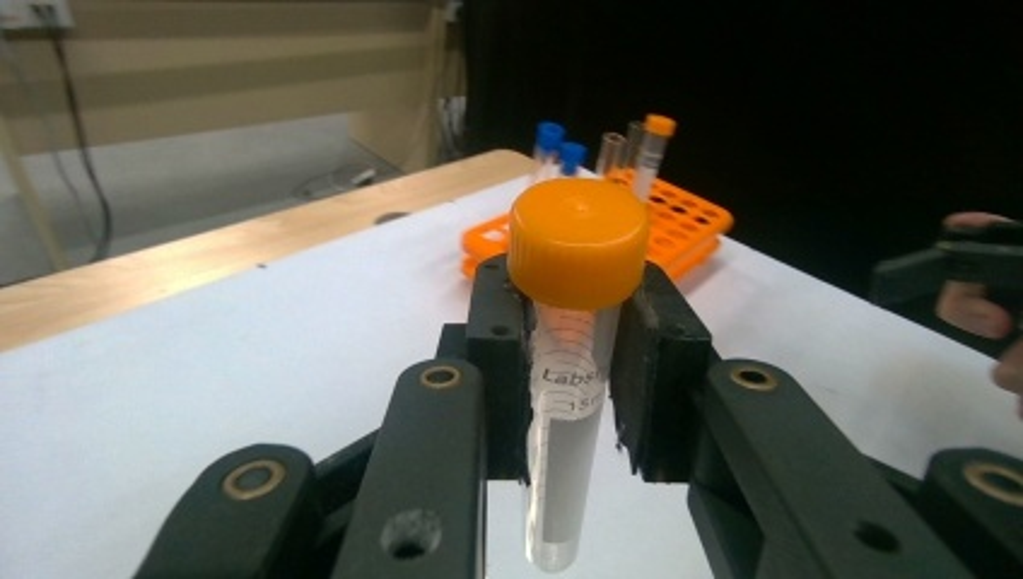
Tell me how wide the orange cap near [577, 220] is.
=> around 22 millimetres
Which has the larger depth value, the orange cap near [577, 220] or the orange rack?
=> the orange rack
